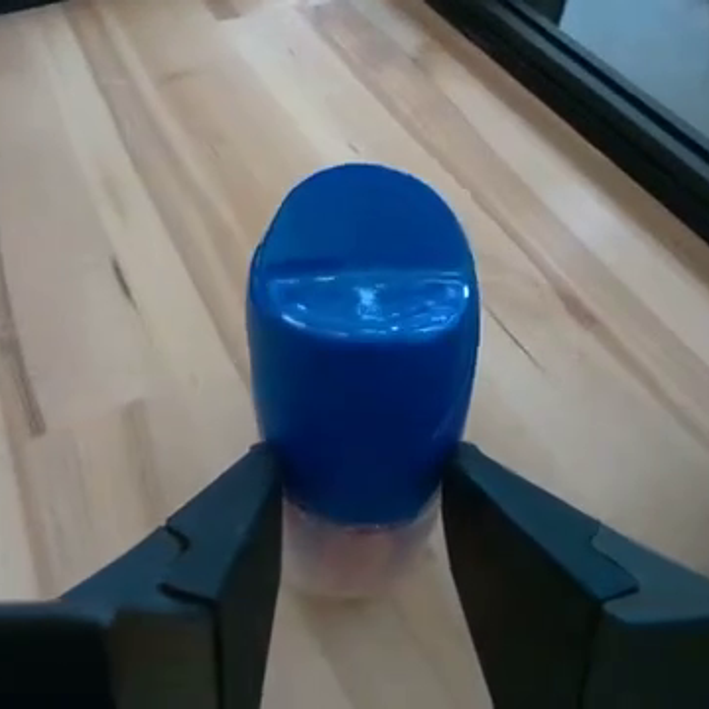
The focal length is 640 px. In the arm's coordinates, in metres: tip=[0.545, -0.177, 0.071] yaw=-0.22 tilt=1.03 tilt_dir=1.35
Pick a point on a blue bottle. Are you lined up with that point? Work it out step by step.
Blue bottle: pixel (363, 355)
Spot straight below the gripper: (370, 467)
Offset right in the picture ≈ -0.002 m
Offset up in the picture ≈ 0.005 m
Picture right, in the arm's axes = (cos(yaw), sin(yaw)) = (cos(-0.22), sin(-0.22)) = (0.976, -0.218)
Picture up, in the arm's axes = (-sin(yaw), cos(yaw)) = (0.218, 0.976)
Move = offset right * picture right + offset up * picture up = -0.002 * (0.976, -0.218) + 0.005 * (0.218, 0.976) = (-0.001, 0.005) m
Target = tip + move = (0.545, -0.177) + (-0.001, 0.005) = (0.544, -0.172) m
Distance to move = sqrt((-0.001)^2 + 0.005^2) = 0.005 m
Lined up (within 0.02 m)? 0.005 < 0.02, so yes
